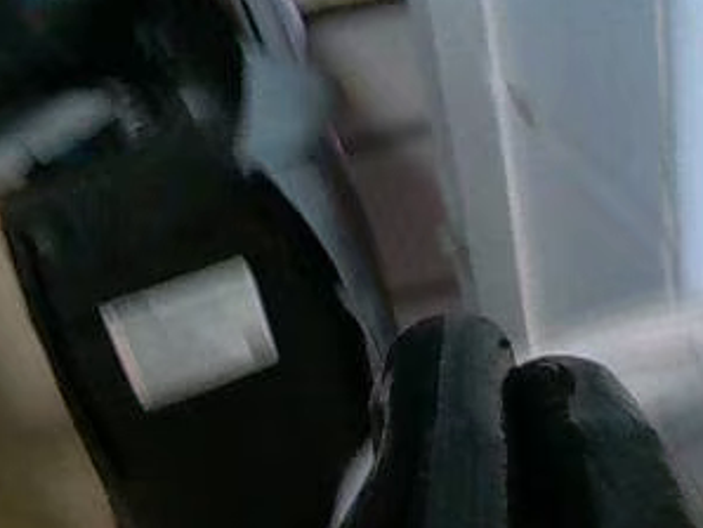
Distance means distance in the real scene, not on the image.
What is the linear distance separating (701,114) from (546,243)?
142 mm

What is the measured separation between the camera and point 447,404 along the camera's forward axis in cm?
7.9

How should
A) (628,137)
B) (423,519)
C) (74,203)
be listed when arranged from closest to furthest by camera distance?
1. (423,519)
2. (628,137)
3. (74,203)

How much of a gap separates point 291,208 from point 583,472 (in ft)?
1.194

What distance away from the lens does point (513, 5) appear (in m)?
0.289

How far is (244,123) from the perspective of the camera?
1.370 ft

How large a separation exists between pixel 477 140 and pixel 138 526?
0.255m

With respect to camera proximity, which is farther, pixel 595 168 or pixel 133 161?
pixel 133 161

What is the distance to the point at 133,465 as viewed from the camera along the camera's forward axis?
449mm

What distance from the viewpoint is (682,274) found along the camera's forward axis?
0.212 m

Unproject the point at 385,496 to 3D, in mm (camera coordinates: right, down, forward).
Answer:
(3, 17, 69)

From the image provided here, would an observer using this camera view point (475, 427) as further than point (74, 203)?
No

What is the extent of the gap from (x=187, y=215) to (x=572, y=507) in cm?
36.1

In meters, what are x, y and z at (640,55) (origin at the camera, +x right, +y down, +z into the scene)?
(0.062, -0.045, 0.203)

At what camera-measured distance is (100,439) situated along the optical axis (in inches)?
17.31

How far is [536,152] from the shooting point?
0.315m

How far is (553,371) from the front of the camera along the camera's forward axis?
0.276 ft

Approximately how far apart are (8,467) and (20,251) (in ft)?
0.328

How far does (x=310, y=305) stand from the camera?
446 mm

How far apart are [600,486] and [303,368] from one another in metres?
0.391

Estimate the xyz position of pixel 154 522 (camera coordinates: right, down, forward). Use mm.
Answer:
(-94, 124, 465)

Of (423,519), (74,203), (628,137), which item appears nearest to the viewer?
(423,519)
